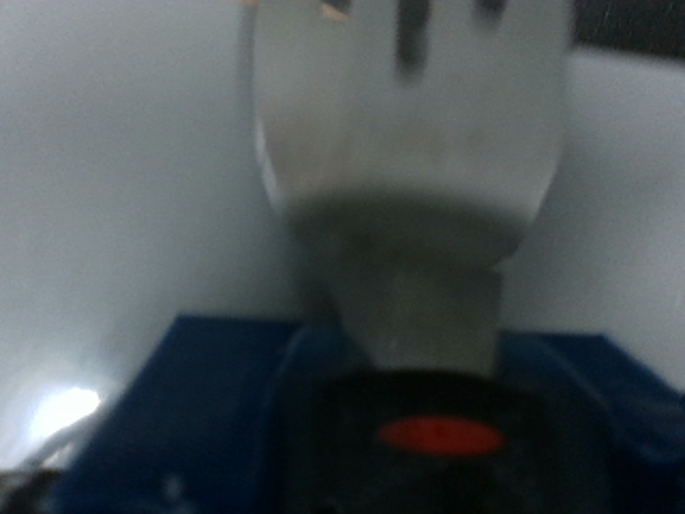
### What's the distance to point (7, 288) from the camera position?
The camera's distance to point (7, 288) comes out to 290 mm.

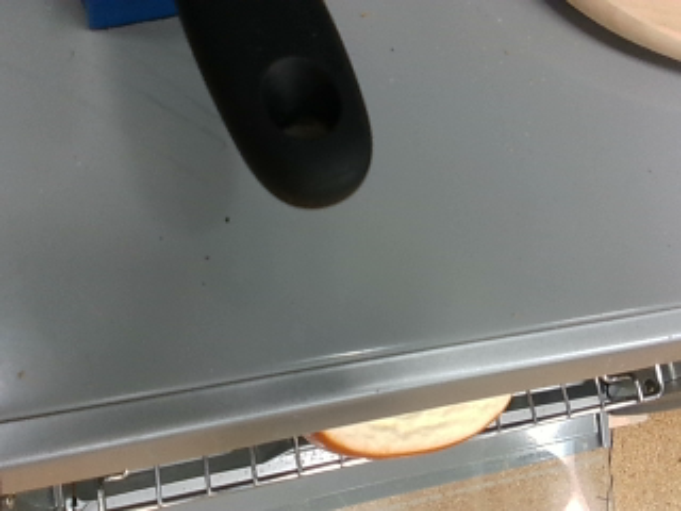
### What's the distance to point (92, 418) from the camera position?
The camera's distance to point (92, 418) comes out to 146 mm.

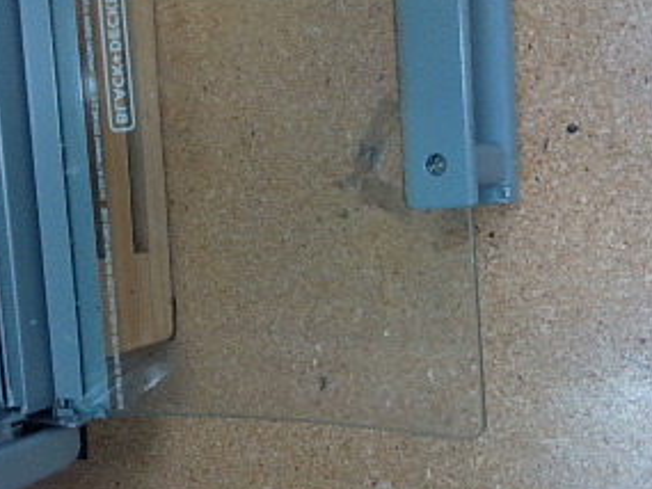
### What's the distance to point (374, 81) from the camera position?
The camera's distance to point (374, 81) comes out to 295 mm.

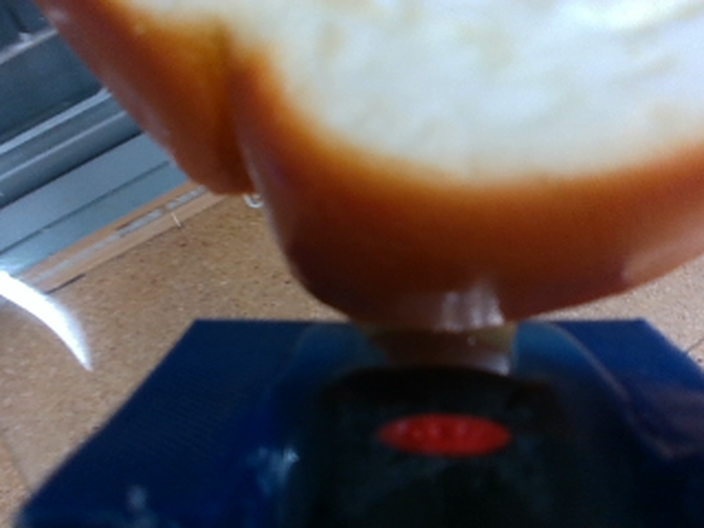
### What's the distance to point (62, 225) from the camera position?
The camera's distance to point (62, 225) comes out to 243 mm.

